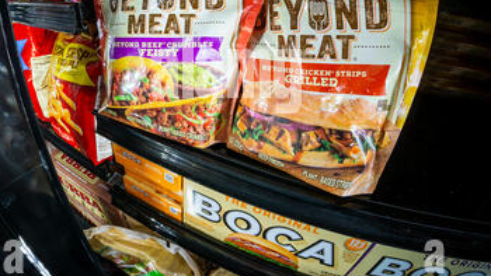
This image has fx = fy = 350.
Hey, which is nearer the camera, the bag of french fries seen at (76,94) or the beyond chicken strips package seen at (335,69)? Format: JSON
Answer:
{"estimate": "beyond chicken strips package"}
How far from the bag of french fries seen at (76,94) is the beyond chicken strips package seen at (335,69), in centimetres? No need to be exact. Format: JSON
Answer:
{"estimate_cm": 36}
